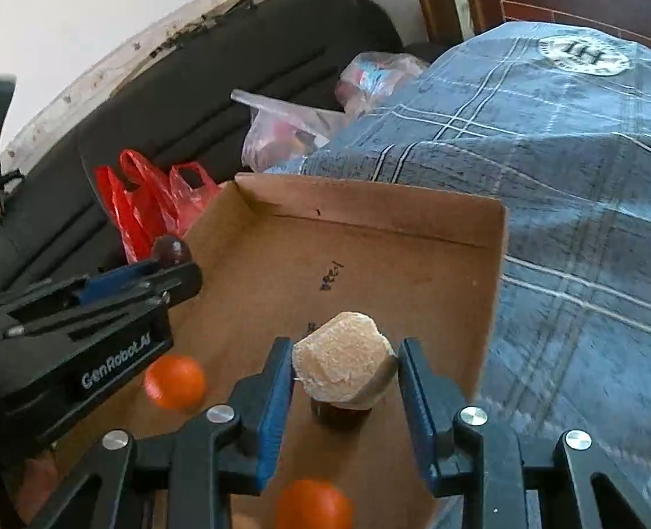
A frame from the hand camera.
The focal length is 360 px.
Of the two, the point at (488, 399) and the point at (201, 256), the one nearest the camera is the point at (488, 399).
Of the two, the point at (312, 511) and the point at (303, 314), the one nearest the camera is the point at (312, 511).
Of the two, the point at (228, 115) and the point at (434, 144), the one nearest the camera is the point at (434, 144).
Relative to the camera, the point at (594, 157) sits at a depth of 0.191 metres.
